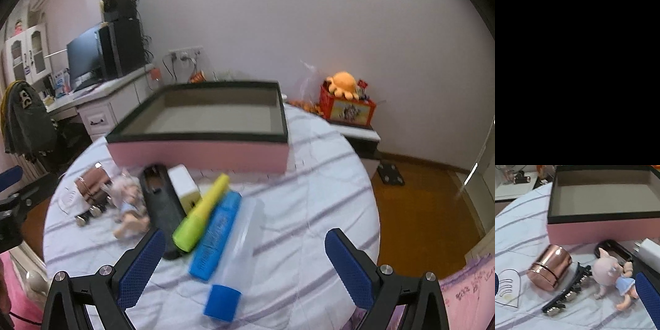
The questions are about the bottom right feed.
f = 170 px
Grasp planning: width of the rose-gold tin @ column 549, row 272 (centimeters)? 4.3 centimeters
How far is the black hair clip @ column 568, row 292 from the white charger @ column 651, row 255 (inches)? 5.0 inches
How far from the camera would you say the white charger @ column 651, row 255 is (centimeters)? 21.2 centimeters
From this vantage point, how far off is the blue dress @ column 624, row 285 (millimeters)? 182 millimeters
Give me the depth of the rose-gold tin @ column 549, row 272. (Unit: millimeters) 201 millimeters
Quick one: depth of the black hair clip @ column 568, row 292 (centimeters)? 20.0 centimeters
